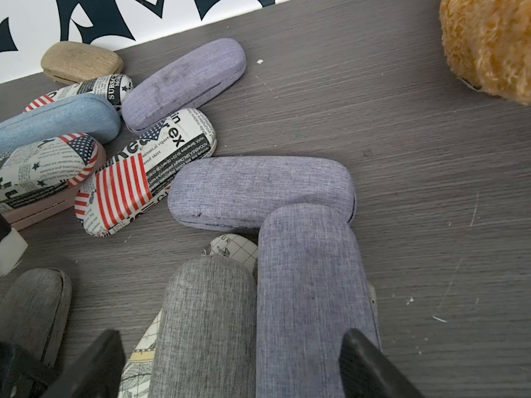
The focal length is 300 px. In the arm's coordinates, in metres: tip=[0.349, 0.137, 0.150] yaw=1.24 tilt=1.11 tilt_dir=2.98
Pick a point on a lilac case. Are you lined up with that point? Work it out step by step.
Lilac case: at (309, 319)
Where the gripper would land if lowered vertically: (280, 362)
Error right in the image ~ 0.016 m
Error up in the image ~ 0.018 m
Image right, in the arm's axes = (cos(yaw), sin(yaw)) = (cos(1.24), sin(1.24)) = (0.325, 0.946)
Image up, in the arm's axes = (-sin(yaw), cos(yaw)) = (-0.946, 0.325)
Move = error right * image right + error up * image up = 0.016 * (0.325, 0.946) + 0.018 * (-0.946, 0.325) = (-0.012, 0.021) m
Goal = tip + move = (0.349, 0.137) + (-0.012, 0.021) = (0.337, 0.158) m
Distance to move = sqrt((-0.012)**2 + 0.021**2) = 0.024 m
Lined up (within 0.02 m)? 0.024 >= 0.02, so no
